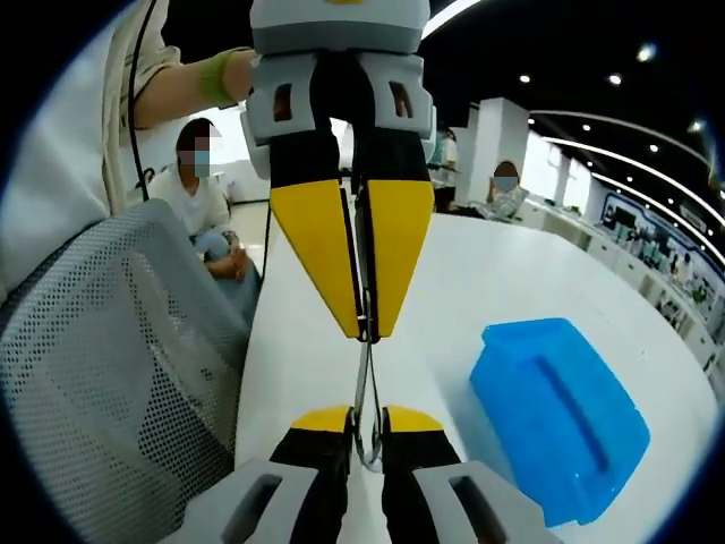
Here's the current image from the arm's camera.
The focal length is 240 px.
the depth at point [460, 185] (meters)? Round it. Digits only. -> 4.03
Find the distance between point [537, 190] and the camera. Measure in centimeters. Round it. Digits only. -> 397
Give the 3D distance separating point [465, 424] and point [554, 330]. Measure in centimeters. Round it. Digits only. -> 13
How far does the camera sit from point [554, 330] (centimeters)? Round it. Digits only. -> 18
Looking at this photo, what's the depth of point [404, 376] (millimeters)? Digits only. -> 186
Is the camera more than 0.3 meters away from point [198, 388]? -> No
